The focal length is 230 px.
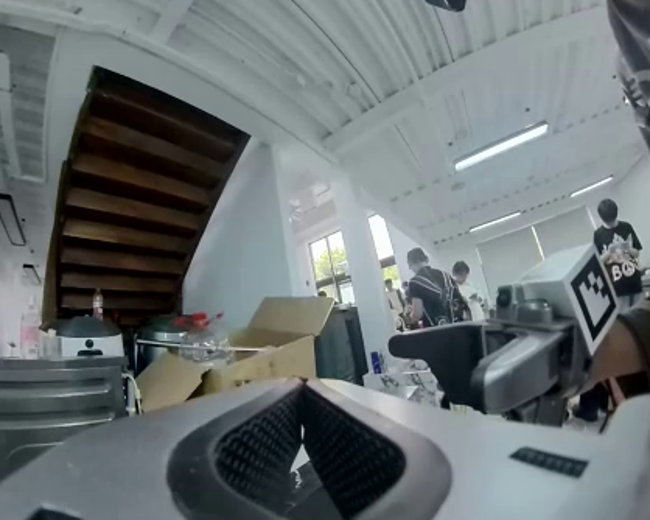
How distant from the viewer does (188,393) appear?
1.998ft

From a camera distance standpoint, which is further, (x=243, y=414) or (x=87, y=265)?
(x=87, y=265)

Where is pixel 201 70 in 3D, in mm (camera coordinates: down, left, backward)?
(-1149, 709, -1065)

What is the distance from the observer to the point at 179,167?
1622 mm

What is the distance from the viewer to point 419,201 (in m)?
3.886

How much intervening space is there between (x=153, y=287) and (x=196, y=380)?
199.7 cm

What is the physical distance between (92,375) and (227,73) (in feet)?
5.897

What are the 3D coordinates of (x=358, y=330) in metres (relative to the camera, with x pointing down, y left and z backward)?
(0.693, -0.335, -2.245)

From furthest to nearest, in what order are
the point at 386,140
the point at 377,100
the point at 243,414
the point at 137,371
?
the point at 386,140 > the point at 377,100 > the point at 137,371 > the point at 243,414

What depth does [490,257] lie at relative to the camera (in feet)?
18.522

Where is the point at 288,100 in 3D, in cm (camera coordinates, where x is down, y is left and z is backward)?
(-133.5, 27.8, -172.3)

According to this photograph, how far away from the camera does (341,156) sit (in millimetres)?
2367

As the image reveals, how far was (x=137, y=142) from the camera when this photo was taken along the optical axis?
1.284 meters

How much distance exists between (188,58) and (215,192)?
45.15 inches

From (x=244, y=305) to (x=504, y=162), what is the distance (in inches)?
162.75

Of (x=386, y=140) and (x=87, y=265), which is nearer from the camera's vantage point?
(x=87, y=265)

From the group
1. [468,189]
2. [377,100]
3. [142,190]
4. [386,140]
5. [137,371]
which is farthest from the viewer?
[468,189]

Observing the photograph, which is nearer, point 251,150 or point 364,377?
point 364,377

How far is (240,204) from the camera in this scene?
76.83 inches

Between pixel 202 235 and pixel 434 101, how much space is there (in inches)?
101.41

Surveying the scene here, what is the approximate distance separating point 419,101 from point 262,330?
7.094 feet

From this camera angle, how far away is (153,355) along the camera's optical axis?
54.81 inches

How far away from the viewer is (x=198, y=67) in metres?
1.039
